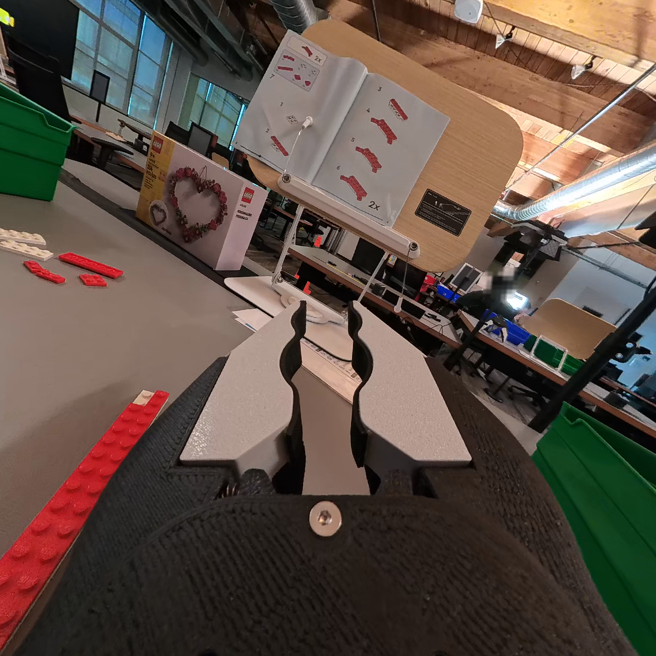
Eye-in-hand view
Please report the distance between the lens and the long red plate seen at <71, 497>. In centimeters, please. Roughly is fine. 12
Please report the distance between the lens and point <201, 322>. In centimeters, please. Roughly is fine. 29
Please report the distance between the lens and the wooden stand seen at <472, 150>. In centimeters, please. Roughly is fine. 37
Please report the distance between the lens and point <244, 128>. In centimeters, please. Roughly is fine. 38
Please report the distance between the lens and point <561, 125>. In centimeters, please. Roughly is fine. 333
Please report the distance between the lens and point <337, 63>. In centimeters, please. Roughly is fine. 37
